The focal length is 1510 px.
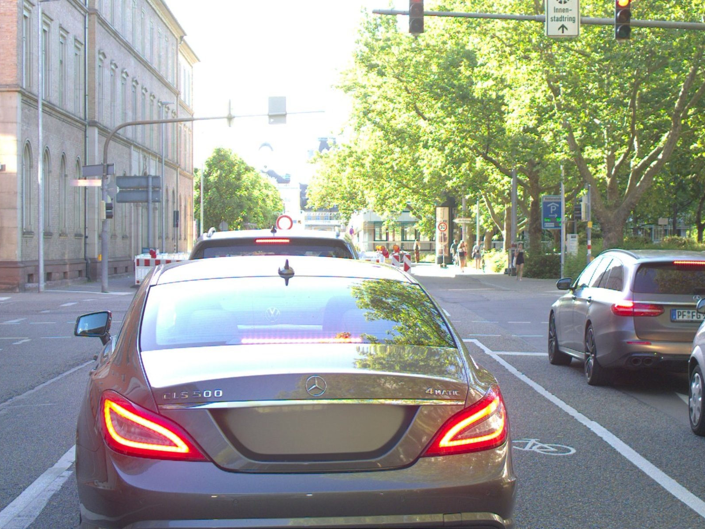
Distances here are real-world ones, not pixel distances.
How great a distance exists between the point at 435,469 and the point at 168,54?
236 feet

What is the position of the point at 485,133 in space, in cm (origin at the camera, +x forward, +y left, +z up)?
(6988, -615, 601)

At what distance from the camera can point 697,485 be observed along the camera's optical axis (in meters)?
9.66

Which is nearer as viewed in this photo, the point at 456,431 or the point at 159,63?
the point at 456,431

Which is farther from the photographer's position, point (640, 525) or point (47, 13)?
point (47, 13)

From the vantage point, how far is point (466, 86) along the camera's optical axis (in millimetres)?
65375

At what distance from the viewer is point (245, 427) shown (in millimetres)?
5697

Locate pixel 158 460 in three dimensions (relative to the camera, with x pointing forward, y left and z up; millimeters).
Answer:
(5698, 731, -736)

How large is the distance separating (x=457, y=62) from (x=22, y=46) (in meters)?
26.4

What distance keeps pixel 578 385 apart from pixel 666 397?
1.27 metres

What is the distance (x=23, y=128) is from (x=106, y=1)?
13.7 metres

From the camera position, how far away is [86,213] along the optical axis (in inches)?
2121

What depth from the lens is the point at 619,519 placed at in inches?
335

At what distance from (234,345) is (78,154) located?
155 ft

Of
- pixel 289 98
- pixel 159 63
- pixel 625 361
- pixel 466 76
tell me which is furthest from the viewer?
pixel 159 63

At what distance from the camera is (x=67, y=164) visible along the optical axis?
1972 inches

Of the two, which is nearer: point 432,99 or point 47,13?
point 47,13

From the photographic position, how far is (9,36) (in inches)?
1741

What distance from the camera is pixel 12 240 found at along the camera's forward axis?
44323 millimetres

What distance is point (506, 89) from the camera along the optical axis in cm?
5608

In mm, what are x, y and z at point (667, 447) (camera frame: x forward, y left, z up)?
(11509, -2398, -1386)

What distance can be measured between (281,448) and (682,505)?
13.0 feet

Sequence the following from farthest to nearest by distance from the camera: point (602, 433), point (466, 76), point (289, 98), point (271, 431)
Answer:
1. point (466, 76)
2. point (289, 98)
3. point (602, 433)
4. point (271, 431)
